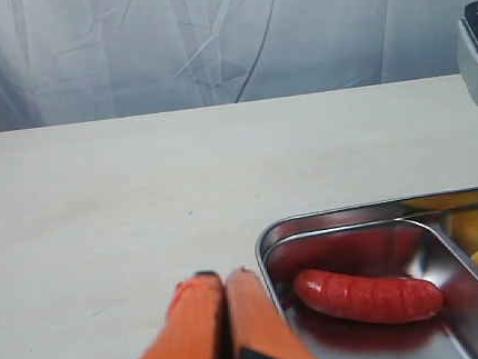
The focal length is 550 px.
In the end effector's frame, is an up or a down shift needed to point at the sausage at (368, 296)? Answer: For pointing at the sausage at (368, 296), the required vertical shift in gripper coordinates is down.
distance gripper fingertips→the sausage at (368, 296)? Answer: The distance separating the sausage at (368, 296) from the fingertips is 25.4 cm.
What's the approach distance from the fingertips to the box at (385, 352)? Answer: Looking down the gripper's axis, the fingertips are behind the box at (385, 352) by 18.0 cm.
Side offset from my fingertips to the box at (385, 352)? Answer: The lateral shift required before the jaws line up with the box at (385, 352) is 10.3 cm to the right.
